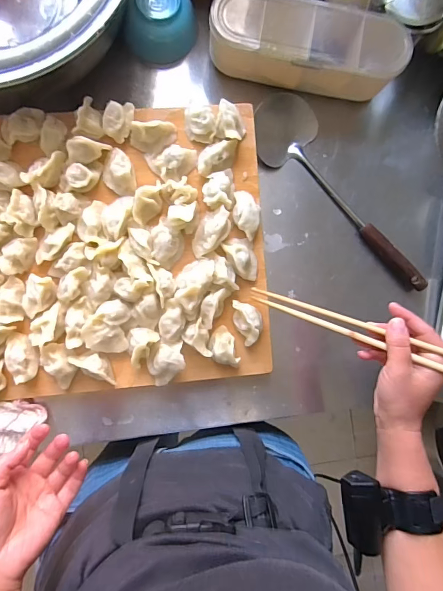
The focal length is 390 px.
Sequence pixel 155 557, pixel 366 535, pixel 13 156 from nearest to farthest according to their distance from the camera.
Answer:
1. pixel 155 557
2. pixel 366 535
3. pixel 13 156

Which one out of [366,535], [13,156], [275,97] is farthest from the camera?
[275,97]

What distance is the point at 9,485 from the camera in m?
0.36

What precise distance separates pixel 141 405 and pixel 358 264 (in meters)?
0.36

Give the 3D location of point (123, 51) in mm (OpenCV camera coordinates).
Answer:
(-138, -342, 539)

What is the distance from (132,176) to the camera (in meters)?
0.48

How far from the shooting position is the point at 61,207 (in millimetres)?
469

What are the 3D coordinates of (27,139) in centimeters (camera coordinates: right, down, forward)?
(-23.9, -19.2, 47.1)

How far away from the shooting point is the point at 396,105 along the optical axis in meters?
0.61

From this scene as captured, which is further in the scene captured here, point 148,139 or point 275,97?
point 275,97

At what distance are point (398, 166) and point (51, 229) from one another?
50.5cm

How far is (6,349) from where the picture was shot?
18.58 inches

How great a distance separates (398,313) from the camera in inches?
15.83

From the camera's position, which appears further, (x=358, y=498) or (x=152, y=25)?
(x=152, y=25)

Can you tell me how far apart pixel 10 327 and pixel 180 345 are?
0.21 metres

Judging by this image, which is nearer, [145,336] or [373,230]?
[145,336]

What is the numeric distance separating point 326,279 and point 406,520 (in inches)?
11.90

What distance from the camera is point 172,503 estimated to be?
37.3 cm

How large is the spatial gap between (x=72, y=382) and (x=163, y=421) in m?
0.13

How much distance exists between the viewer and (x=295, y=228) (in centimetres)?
56.4

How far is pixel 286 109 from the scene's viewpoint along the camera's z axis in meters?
0.55

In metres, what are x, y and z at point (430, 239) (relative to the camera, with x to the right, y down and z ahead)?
(0.323, -0.086, 0.607)

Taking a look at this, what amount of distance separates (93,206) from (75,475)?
30.7cm
